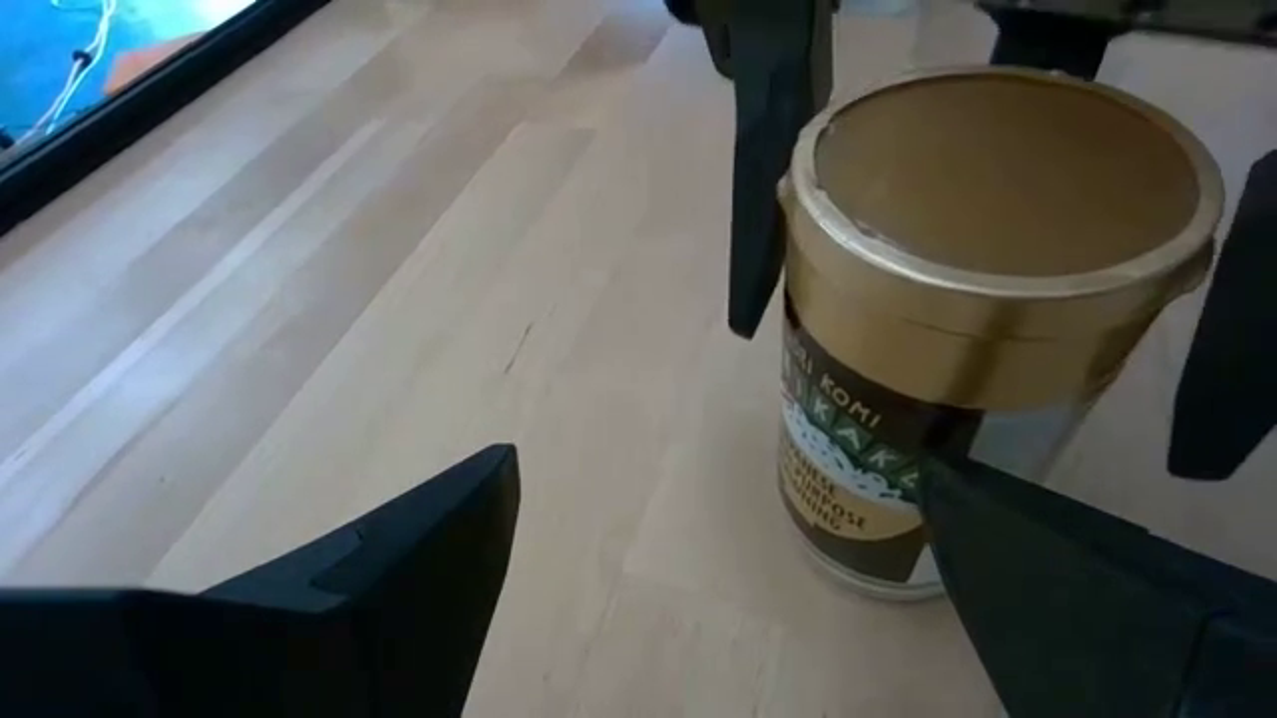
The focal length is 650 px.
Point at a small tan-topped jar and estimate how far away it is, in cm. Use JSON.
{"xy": [1004, 196], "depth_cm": 9.7}
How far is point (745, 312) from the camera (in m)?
0.131
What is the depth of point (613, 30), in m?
0.396
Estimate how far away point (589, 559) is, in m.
0.182
